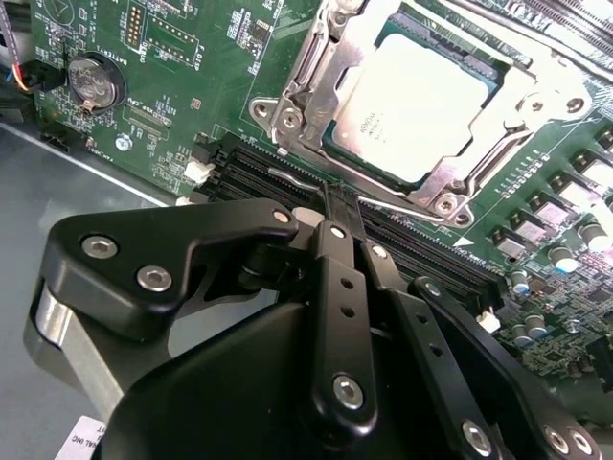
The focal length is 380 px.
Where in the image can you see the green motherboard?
(182, 57)

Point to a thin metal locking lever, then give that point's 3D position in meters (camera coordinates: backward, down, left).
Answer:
(401, 206), at (-0.159, -0.009, -0.040)

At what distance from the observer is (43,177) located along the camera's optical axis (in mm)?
165

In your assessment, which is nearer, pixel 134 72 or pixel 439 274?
pixel 134 72

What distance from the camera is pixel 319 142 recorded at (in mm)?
144

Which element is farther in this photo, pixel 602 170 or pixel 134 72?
pixel 134 72

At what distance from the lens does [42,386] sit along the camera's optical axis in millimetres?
114

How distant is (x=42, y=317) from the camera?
7.6 cm

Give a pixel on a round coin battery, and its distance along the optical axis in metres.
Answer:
(96,81), 0.151 metres

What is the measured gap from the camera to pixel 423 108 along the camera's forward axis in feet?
0.419

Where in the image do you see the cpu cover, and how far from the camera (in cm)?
(521,91), 11.9 cm

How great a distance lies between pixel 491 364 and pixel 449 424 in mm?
36

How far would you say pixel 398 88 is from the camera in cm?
12.6

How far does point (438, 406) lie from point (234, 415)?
1.47 inches

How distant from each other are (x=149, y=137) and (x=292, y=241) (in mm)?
94

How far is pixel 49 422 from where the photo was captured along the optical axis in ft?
0.359

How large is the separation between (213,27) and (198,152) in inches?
1.77

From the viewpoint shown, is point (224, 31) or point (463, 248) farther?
point (463, 248)

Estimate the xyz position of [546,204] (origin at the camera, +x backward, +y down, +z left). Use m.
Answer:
(-0.141, -0.008, -0.090)

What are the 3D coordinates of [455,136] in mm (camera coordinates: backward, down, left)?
(-132, -32, -52)

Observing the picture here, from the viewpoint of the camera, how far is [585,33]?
11.1 centimetres
